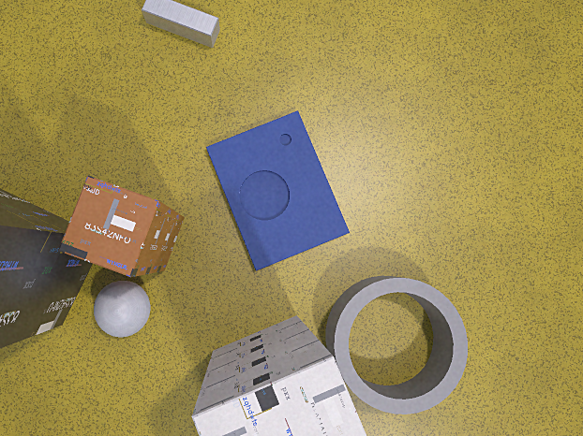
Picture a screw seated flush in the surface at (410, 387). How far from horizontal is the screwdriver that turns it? ~0°.
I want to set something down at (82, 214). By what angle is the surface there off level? ~0°.
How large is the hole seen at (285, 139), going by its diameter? ~1 centimetre.
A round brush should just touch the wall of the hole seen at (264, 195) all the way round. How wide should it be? ~4 centimetres.
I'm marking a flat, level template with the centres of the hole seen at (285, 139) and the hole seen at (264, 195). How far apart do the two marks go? ~5 centimetres.
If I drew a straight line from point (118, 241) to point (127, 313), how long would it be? ~12 centimetres.
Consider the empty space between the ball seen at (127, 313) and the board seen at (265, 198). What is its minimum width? ~9 centimetres.
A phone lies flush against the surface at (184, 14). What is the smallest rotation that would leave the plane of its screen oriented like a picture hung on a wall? ~90°.
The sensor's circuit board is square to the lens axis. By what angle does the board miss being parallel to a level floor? ~6°.
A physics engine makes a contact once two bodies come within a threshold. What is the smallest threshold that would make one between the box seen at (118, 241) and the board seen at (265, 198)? ~4 centimetres.
